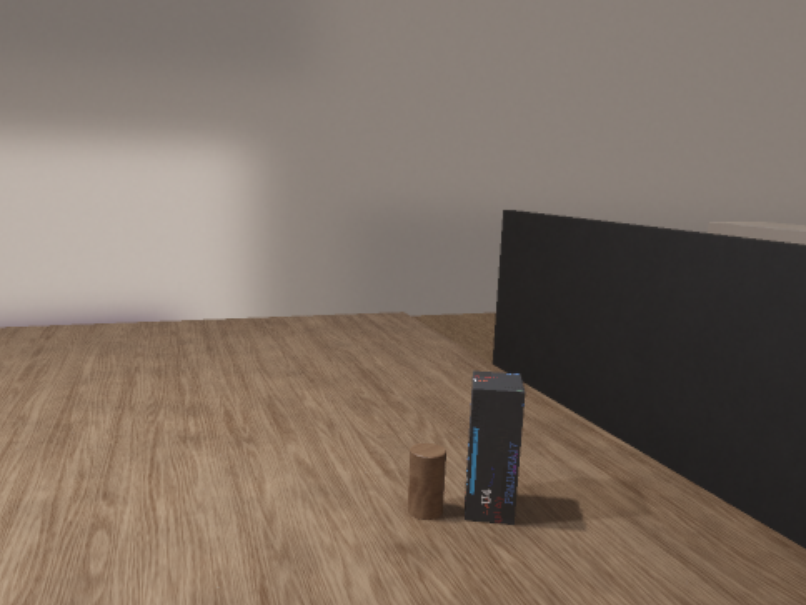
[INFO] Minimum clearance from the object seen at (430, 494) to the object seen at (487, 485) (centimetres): 1.9
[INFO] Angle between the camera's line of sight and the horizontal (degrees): 11
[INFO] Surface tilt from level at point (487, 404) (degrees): 90
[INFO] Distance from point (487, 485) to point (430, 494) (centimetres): 4.9
